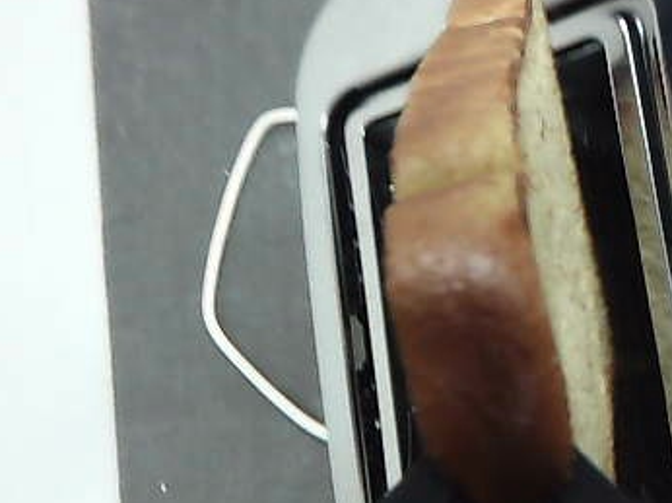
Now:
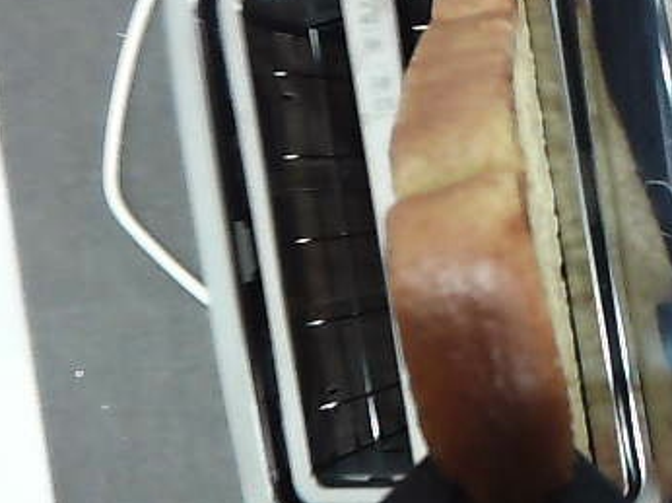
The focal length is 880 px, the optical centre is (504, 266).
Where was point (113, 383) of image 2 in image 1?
[195, 499]
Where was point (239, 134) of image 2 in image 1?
[358, 241]
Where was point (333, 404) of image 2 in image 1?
hidden
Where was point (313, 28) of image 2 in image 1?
hidden
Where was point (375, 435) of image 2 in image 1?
out of view
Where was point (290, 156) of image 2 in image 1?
hidden
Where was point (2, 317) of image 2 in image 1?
[96, 434]
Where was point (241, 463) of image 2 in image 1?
out of view
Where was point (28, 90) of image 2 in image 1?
[137, 223]
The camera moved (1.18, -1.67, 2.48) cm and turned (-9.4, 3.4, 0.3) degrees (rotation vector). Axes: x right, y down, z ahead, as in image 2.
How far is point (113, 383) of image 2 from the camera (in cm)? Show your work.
In image 1: (195, 499)
Lens distortion: small
Corrected for the turn = (195, 499) rotated by (9.4, -3.4, -0.3) degrees = (146, 355)
Shift in x = 146 − 113 = 33 px
Pixels from centre = 146 − 504 = -358 px
Depth = (focal length × move right − pixels from centre × move ahead) ÷ shift = (880 × 1.18 − (-358) × 2.48) ÷ 33 = (1038.4 − (-887.84)) ÷ 33 = 1926.24 ÷ 33 = 58.4 cm
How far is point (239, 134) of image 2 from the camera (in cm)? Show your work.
In image 1: (358, 241)
Lens distortion: small
Corrected for the turn = (358, 241) rotated by (9.4, -3.4, -0.3) degrees = (300, 94)
Shift in x = 300 − 239 = 61 px
Pixels from centre = 300 − 504 = -204 px
Depth = (focal length × move right − pixels from centre × move ahead) ÷ shift = (880 × 1.18 − (-204) × 2.48) ÷ 61 = (1038.4 − (-505.92)) ÷ 61 = 1544.32 ÷ 61 = 25.3 cm
